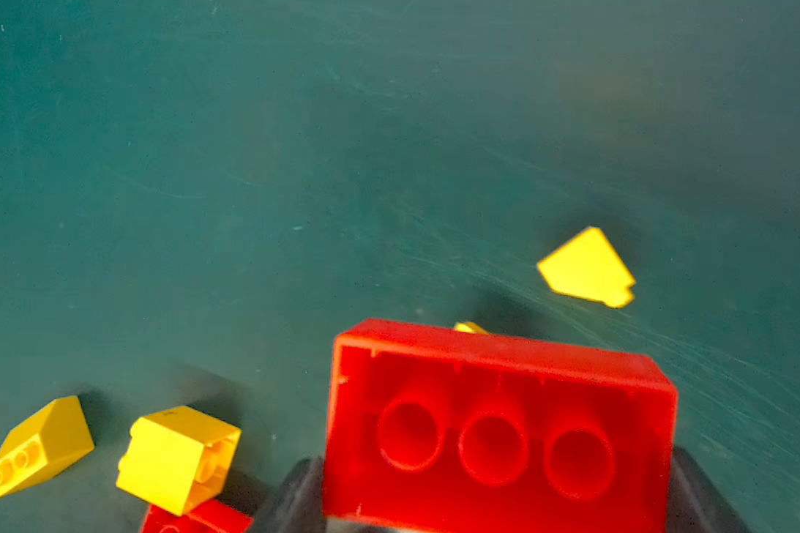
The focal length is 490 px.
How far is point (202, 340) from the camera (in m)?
0.28
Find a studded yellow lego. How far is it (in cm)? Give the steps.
Location: (585, 272)
Edge pixels: (566, 294), (618, 257)
Span in the image = sqrt((618 - 566)^2 + (294 - 257)^2) = 64 px
Real span: about 2.9 cm
Depth = focal length * real span / span in the image = 490 * 2.9 / 64 = 22.2 cm
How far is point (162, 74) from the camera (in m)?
0.32
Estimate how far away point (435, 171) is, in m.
0.28
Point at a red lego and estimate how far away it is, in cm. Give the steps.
Location: (497, 440)
Edge pixels: (329, 419), (669, 468)
Span in the image = sqrt((669 - 329)^2 + (468 - 419)^2) = 344 px
Real span: about 6.3 cm
Depth = focal length * real span / span in the image = 490 * 6.3 / 344 = 9.0 cm
